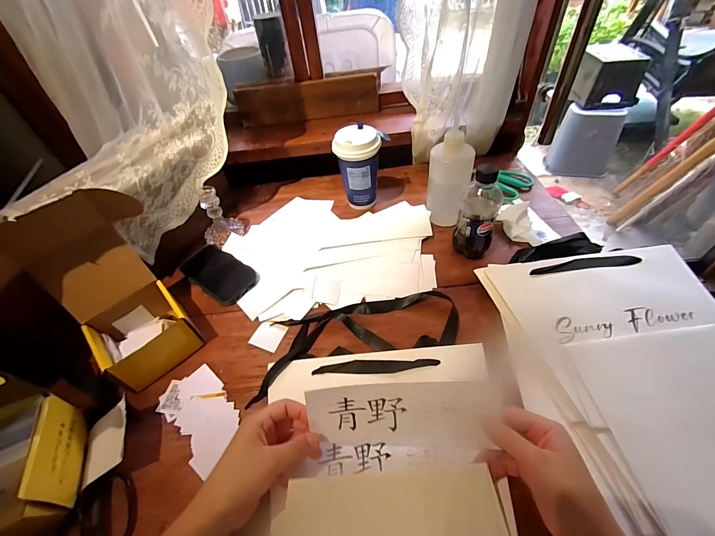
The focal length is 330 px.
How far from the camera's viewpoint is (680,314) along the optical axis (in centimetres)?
43.8

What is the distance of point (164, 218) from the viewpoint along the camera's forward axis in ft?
1.872

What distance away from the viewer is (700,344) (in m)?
0.407

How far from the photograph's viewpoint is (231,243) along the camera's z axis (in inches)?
24.71

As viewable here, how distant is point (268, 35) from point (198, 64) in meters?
0.229

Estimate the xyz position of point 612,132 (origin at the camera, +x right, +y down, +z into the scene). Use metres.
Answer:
(1.571, -0.830, 2.012)

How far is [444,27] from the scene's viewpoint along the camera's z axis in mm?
599

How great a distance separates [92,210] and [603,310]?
27.89 inches

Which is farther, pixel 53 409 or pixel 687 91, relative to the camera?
pixel 687 91

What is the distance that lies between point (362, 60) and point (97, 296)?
879 mm

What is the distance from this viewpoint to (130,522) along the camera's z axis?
35.0cm

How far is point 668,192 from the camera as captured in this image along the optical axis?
1.530 m

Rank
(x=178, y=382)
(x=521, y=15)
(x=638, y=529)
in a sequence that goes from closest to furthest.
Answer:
(x=638, y=529)
(x=178, y=382)
(x=521, y=15)

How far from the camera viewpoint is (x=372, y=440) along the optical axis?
37.4 cm

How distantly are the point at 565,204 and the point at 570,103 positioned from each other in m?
0.676

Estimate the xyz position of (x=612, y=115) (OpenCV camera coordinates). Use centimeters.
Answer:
(152.6, -91.3, 195.5)

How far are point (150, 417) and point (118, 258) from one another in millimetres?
224

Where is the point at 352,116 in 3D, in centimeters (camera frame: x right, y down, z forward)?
(-1.1, -37.1, 79.8)

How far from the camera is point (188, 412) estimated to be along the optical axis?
423 mm

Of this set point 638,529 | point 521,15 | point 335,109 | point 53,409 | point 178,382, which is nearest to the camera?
point 638,529

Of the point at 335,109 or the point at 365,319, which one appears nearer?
the point at 365,319

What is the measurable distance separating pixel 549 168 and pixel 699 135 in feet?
2.546

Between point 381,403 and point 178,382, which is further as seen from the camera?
point 178,382
